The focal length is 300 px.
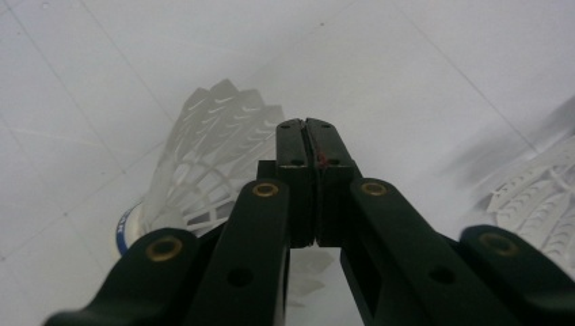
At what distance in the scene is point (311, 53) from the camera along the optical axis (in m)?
0.142

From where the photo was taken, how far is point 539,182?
0.130m

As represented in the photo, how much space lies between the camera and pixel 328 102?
137 mm

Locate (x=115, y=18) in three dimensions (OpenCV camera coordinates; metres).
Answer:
(-0.085, -0.072, 0.144)

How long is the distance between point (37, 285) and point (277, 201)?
0.122 m

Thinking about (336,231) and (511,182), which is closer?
(336,231)

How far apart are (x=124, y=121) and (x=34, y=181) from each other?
47 mm

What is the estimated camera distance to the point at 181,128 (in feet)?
0.423

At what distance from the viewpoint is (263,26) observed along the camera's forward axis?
0.473 feet

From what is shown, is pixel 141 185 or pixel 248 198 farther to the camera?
pixel 141 185

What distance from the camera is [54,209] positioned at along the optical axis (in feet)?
0.422

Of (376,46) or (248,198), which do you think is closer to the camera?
(248,198)

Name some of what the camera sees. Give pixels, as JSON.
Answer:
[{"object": "shuttlecock", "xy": [204, 163]}]

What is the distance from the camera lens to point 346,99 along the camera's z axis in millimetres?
138

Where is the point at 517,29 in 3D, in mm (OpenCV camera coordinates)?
(113, -66, 144)

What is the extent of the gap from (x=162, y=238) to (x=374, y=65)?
121mm

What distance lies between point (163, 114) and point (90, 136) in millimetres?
35

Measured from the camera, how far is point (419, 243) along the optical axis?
0.061 m
